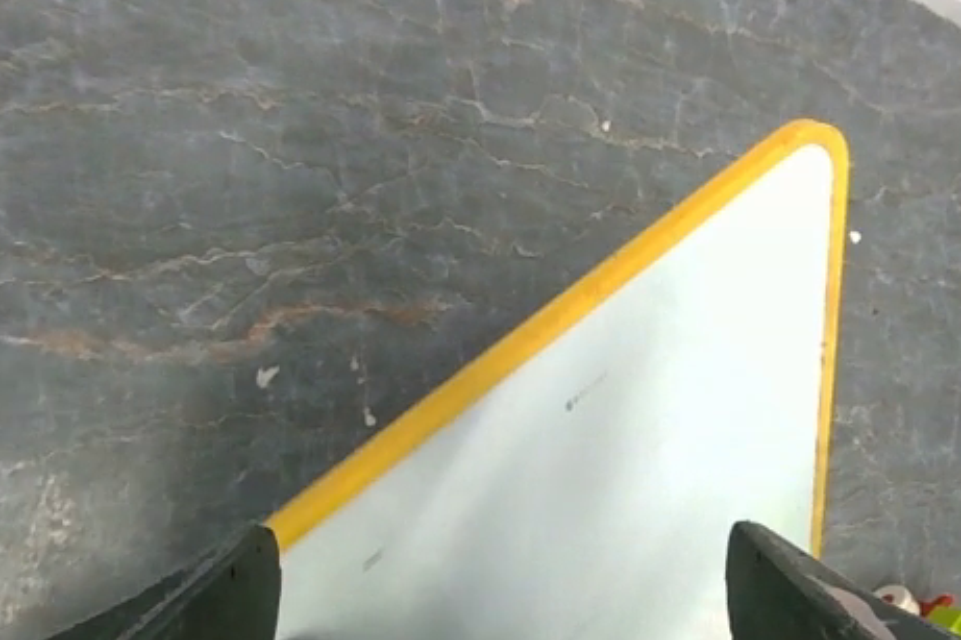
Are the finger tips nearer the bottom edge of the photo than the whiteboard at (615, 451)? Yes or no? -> yes
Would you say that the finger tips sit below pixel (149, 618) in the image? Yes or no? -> no
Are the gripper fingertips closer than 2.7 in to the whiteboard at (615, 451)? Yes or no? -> no
